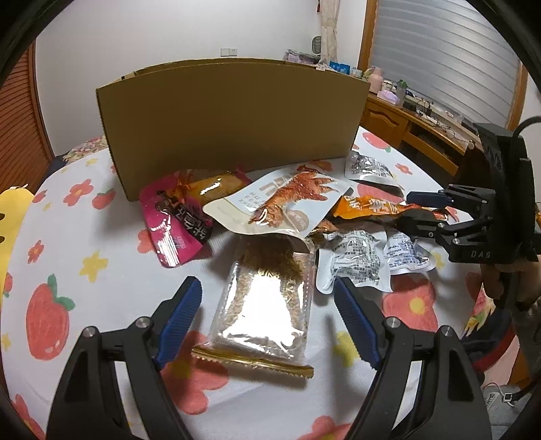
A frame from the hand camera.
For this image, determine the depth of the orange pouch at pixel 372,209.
16.6 cm

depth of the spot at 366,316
7.6 cm

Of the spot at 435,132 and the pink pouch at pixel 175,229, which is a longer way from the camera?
The spot at 435,132

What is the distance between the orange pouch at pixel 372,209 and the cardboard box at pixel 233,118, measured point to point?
15.1 cm

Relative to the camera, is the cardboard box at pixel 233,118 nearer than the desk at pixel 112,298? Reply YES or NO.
NO

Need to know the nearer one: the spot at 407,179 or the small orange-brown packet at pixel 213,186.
The small orange-brown packet at pixel 213,186

